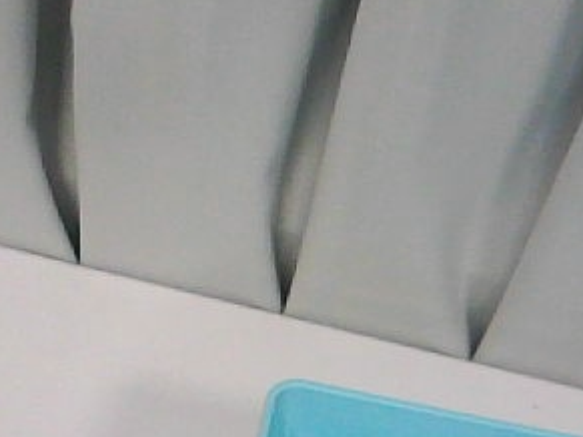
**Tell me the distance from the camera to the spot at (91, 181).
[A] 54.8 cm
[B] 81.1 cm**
[A] 54.8 cm

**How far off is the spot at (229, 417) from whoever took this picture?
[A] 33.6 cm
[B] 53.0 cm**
[B] 53.0 cm

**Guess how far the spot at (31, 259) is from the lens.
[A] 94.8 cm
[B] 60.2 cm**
[B] 60.2 cm

